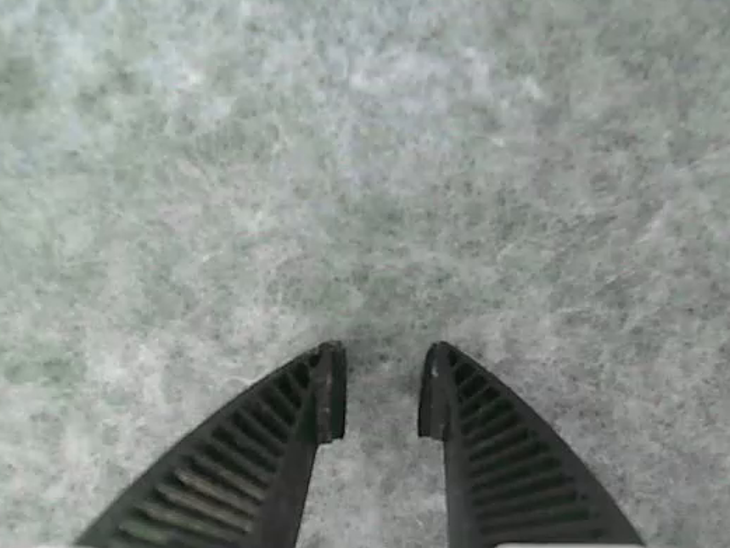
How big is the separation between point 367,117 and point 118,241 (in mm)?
51

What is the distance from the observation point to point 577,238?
0.120m

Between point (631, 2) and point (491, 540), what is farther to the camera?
point (631, 2)

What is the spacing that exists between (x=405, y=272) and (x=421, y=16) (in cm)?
4.6

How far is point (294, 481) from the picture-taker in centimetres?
9.8

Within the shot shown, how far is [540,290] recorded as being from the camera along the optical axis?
4.82 inches

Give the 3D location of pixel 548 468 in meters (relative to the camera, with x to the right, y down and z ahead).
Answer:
(0.028, 0.029, 0.095)

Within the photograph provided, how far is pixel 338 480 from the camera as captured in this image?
13.1 centimetres

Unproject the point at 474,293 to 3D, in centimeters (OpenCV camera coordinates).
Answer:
(2.1, 0.4, 12.2)

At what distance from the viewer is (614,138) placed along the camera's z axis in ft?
0.381

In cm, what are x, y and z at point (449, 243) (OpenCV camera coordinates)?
(1.6, -0.6, 12.0)

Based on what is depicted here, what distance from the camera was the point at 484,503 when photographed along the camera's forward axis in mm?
90

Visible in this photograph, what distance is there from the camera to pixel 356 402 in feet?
0.416

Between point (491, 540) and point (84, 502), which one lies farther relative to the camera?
point (84, 502)

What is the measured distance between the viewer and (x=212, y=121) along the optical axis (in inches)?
4.46

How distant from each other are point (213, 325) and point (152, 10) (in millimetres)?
57

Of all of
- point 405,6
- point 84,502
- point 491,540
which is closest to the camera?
point 491,540

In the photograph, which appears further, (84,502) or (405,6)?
(84,502)

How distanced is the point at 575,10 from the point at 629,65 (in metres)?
0.014

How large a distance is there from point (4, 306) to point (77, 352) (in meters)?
0.015

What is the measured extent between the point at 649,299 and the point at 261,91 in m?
0.084

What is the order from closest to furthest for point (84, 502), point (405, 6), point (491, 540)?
1. point (491, 540)
2. point (405, 6)
3. point (84, 502)

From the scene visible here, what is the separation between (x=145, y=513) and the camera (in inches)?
3.23
